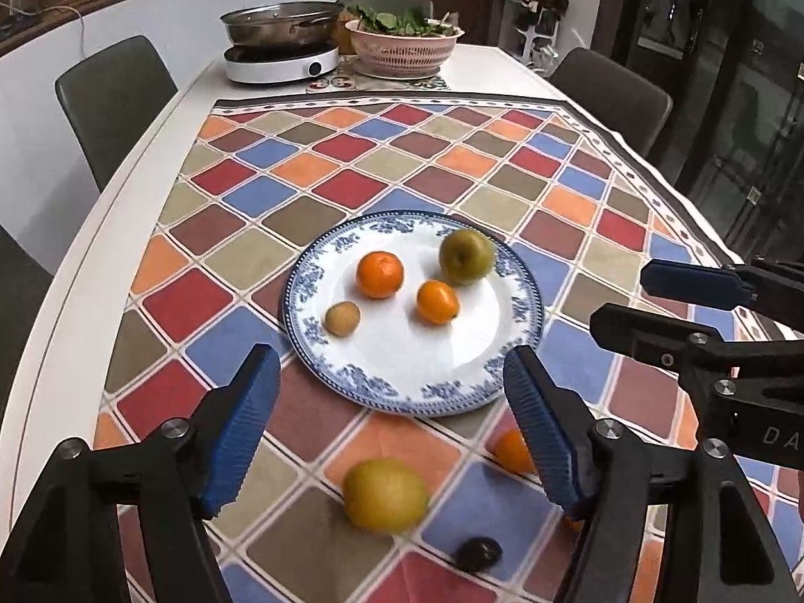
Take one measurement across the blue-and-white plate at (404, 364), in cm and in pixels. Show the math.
Real size ≈ 21.1 cm
Edge pixels: (286, 287), (539, 338)
Size in pixels = √((539 - 286)² + (338 - 287)²) = 258 px
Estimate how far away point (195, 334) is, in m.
0.293
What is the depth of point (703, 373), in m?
0.084
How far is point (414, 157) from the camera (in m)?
0.520
